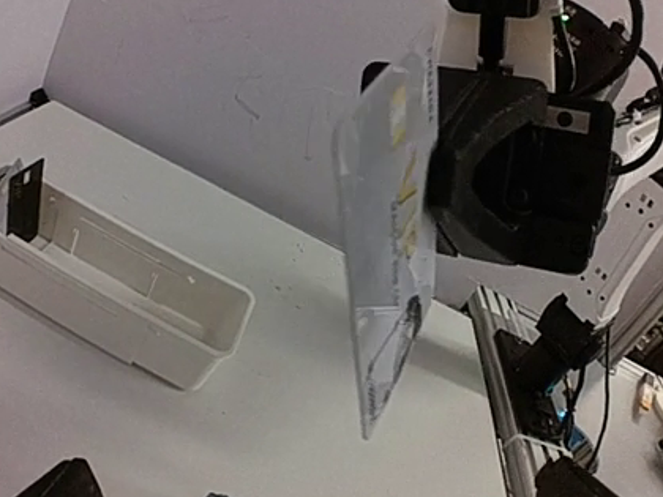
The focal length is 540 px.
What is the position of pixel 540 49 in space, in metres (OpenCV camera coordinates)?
(0.079, -0.073, 0.181)

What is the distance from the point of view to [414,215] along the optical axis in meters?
0.12

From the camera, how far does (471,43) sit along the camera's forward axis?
186 mm

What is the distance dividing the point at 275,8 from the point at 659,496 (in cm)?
86.5

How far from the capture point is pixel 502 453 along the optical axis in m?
0.57

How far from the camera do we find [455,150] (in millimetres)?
124

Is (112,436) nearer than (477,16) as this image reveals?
No

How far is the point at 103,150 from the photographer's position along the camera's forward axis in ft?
2.16

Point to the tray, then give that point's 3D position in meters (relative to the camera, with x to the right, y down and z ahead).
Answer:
(157, 325), at (-0.131, 0.059, 0.391)

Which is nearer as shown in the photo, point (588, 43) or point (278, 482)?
point (588, 43)

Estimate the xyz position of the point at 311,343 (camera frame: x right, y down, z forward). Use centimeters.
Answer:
(-2.1, 10.2, 57.3)

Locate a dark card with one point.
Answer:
(26, 196)

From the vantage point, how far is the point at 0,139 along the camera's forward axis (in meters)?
0.56

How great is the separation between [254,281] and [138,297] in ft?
0.52

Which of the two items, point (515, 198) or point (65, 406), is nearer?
point (515, 198)

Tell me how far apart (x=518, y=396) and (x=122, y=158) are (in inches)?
23.68

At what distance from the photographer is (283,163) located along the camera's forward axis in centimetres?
75.4

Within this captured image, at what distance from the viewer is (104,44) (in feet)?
2.25

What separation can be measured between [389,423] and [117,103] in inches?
22.64
